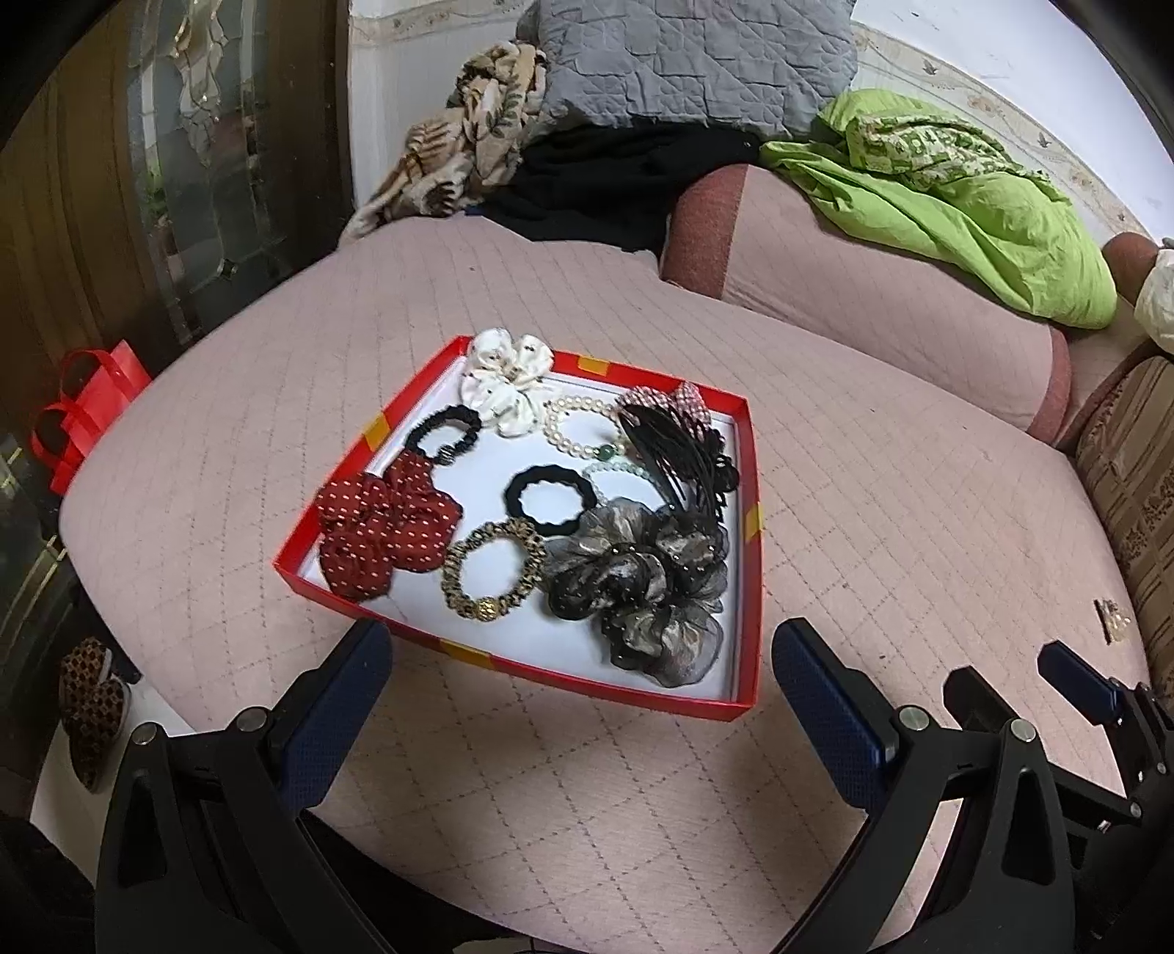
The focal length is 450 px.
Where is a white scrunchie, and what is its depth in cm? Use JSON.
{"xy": [503, 385], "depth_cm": 31.9}
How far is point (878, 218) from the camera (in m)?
0.447
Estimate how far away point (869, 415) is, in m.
0.427
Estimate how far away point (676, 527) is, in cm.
23.5
